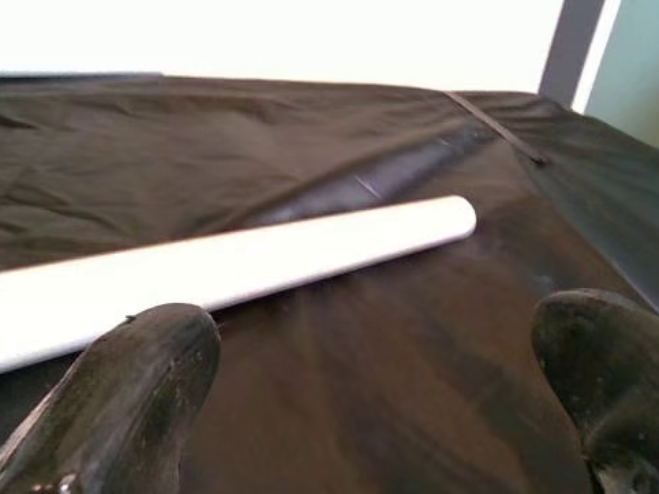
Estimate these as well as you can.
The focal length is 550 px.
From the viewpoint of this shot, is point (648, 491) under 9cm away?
Yes.
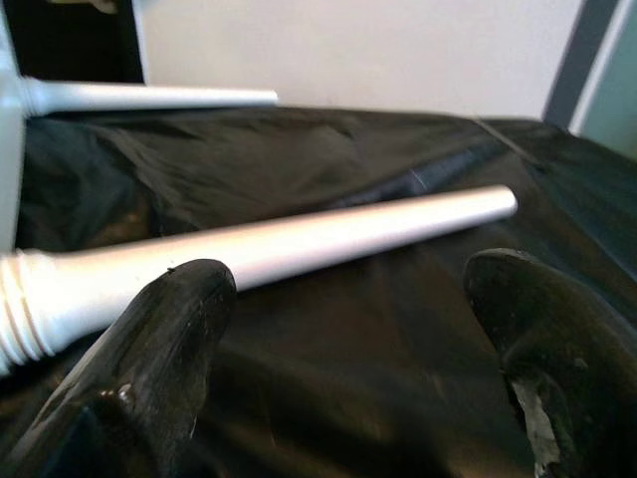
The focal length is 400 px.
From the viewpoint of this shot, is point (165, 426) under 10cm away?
Yes.
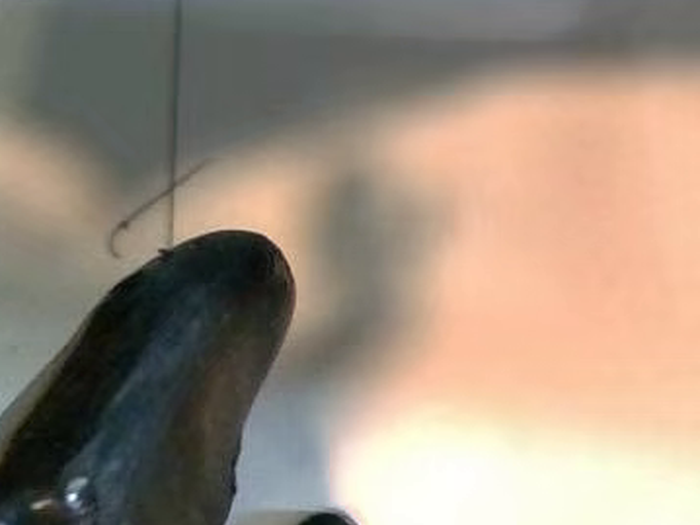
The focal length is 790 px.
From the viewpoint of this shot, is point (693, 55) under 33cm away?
No.
